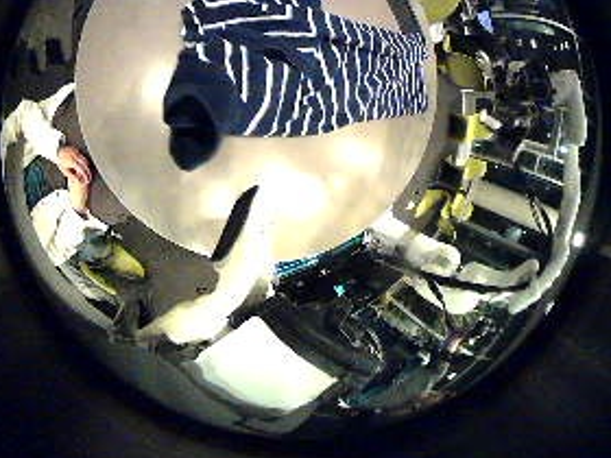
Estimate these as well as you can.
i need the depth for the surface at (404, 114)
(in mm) 291 mm
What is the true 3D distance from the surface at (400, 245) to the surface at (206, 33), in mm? 659 mm
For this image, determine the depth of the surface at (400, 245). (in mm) 511 mm
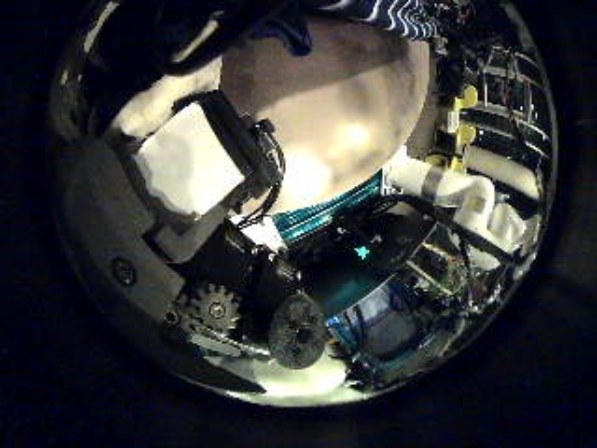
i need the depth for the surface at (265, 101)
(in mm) 156 mm
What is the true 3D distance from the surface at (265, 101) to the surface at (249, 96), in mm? 20 mm
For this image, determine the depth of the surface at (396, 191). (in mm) 405 mm
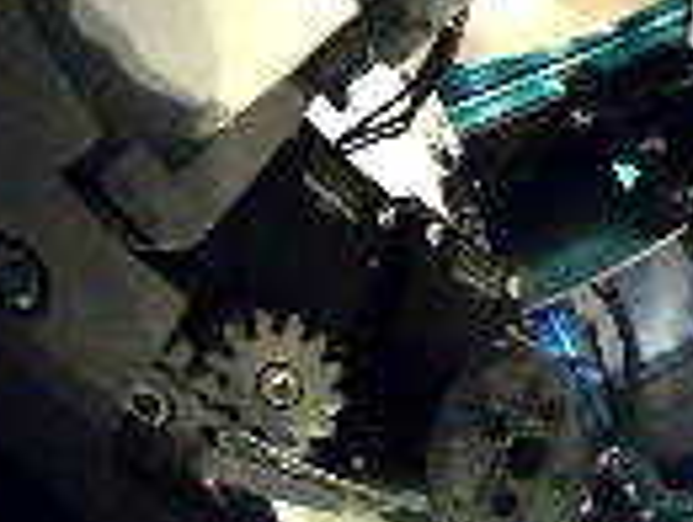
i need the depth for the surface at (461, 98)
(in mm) 394 mm
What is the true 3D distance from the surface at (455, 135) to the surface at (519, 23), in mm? 190 mm
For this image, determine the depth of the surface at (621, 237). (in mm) 362 mm
